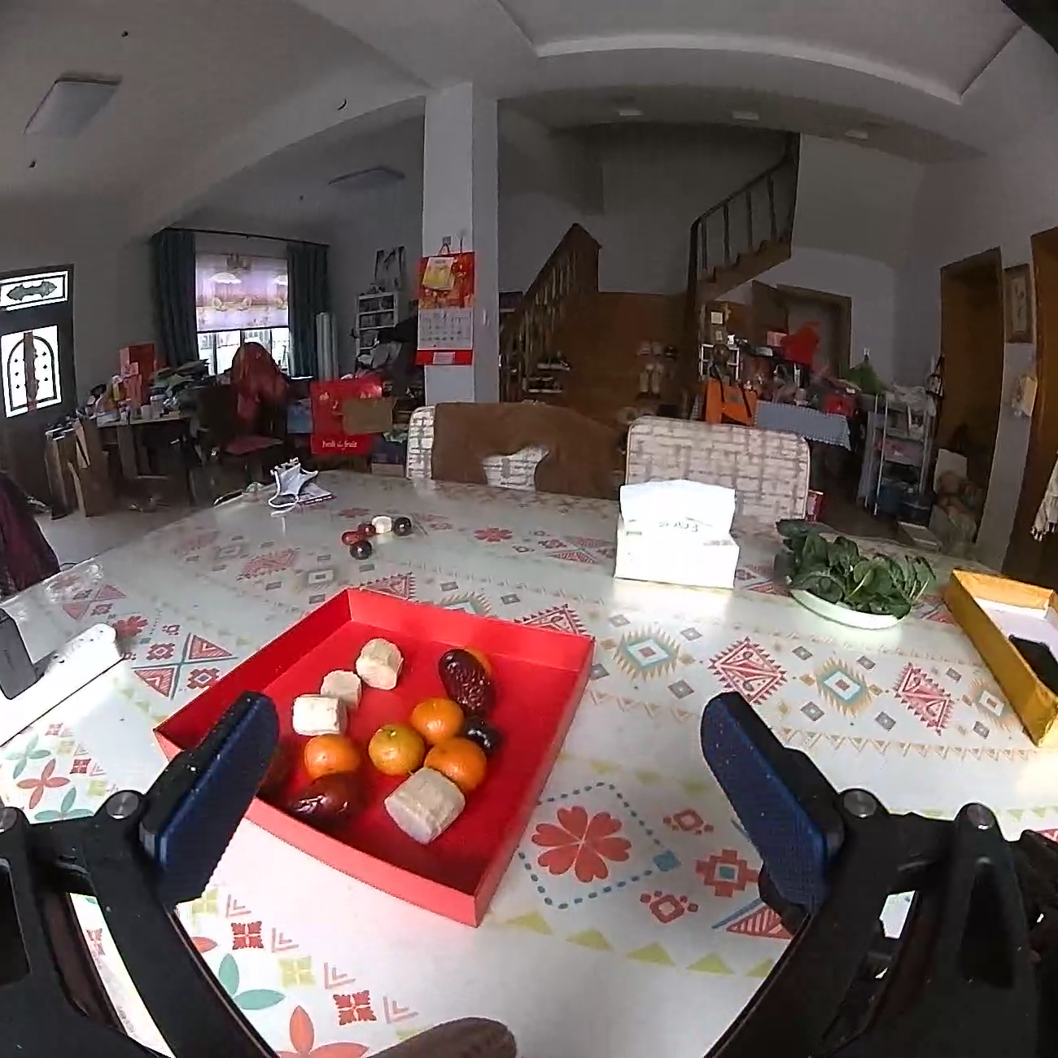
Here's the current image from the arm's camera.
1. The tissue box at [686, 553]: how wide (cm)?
7.1 cm
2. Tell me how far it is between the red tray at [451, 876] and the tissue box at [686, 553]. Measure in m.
0.407 m
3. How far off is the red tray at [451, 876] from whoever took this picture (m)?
0.217 m
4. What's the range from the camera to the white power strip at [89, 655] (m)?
0.342 m
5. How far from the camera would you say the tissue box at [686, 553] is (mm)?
510 mm
